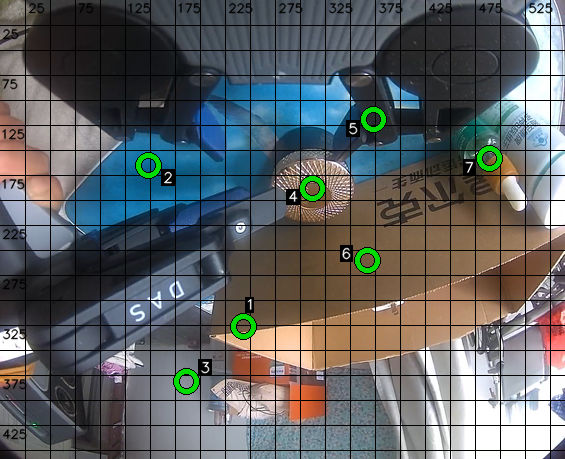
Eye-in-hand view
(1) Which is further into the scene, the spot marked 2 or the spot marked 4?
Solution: the spot marked 2
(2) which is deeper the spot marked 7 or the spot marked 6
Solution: the spot marked 6
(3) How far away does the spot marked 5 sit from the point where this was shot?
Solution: approx. 8.1cm
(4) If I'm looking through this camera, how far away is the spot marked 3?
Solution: approx. 243.0cm
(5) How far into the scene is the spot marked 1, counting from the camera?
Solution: approx. 19.5cm
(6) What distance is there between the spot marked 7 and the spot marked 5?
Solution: approx. 10.4cm
